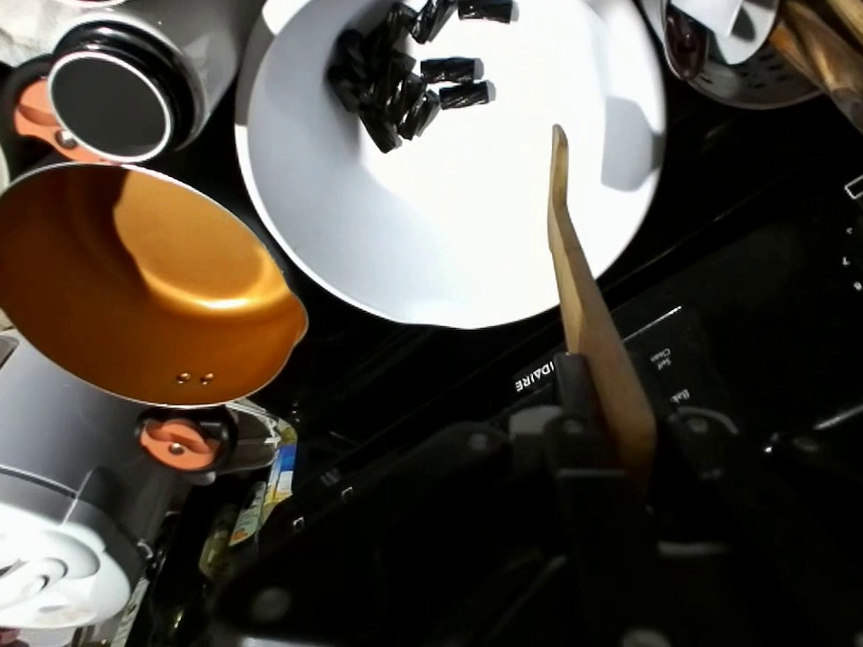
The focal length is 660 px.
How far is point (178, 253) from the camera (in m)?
0.611
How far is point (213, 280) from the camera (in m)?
0.631
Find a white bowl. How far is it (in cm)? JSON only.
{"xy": [411, 226], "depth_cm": 56.1}
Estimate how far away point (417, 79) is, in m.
0.501
